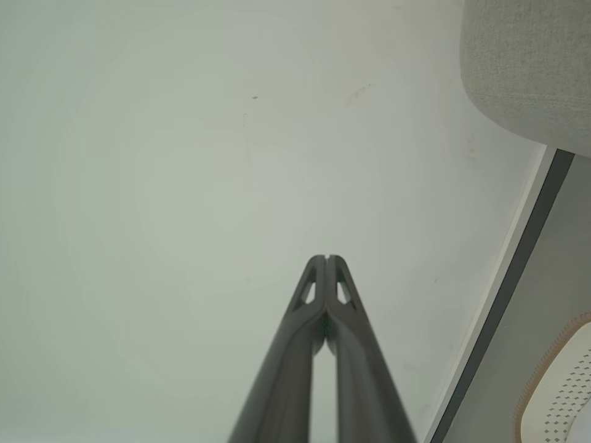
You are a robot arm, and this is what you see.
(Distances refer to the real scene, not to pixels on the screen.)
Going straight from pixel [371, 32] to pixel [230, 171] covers 33 centimeters.
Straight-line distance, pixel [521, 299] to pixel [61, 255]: 100 centimeters.
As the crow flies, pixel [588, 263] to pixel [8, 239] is 111 centimeters.
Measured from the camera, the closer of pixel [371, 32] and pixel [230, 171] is pixel [371, 32].
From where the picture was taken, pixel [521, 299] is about 61 centimeters away.
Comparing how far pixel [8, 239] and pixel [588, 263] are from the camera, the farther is pixel [8, 239].
